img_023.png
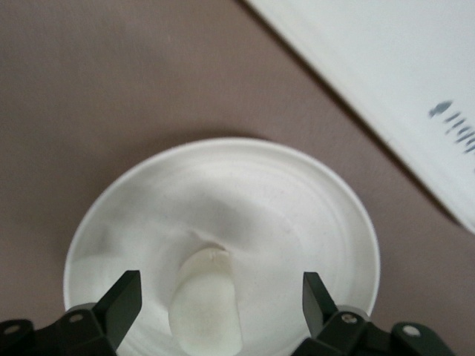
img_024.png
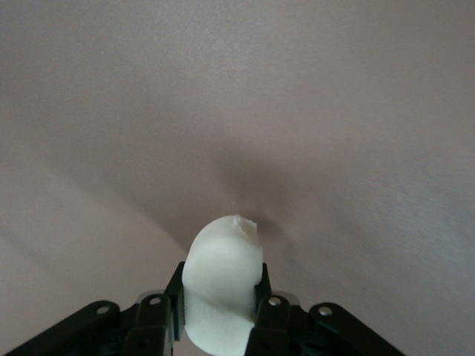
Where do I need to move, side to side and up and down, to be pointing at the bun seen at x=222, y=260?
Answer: 3 millimeters right, 30 millimeters up
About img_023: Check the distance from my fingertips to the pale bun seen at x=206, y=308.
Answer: about 19 millimeters
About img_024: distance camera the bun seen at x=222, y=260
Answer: about 129 millimeters
